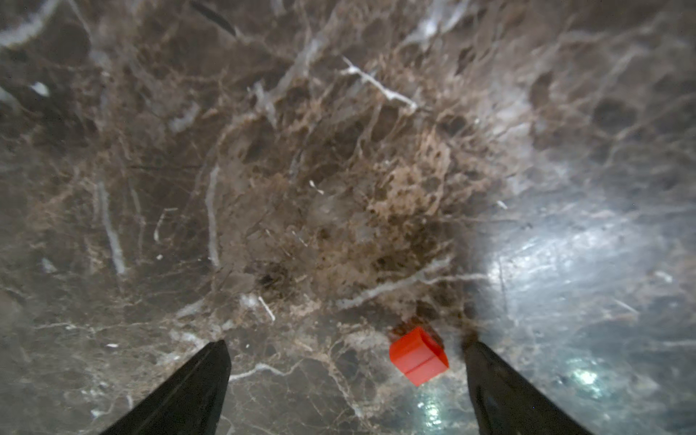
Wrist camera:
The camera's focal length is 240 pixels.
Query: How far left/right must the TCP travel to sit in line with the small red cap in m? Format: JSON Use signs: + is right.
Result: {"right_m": 0.027}
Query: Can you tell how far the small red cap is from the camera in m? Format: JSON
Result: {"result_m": 0.092}
